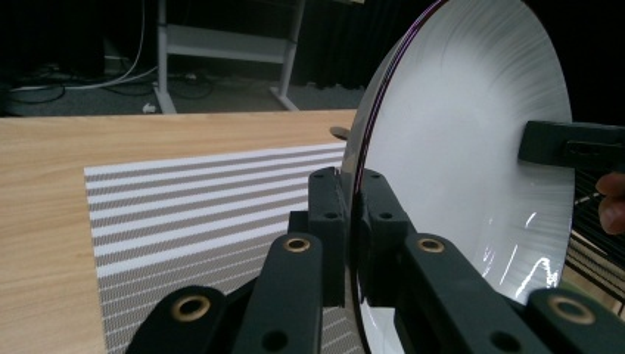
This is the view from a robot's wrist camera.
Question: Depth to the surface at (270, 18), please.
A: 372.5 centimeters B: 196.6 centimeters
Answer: B

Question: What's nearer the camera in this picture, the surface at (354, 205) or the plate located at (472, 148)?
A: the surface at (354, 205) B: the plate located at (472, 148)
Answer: A

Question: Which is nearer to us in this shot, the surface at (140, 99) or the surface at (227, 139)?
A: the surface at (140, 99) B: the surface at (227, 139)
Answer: B

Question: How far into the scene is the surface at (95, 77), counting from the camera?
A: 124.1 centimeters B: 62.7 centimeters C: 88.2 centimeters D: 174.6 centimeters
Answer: D

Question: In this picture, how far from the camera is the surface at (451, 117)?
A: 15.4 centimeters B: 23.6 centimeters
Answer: A

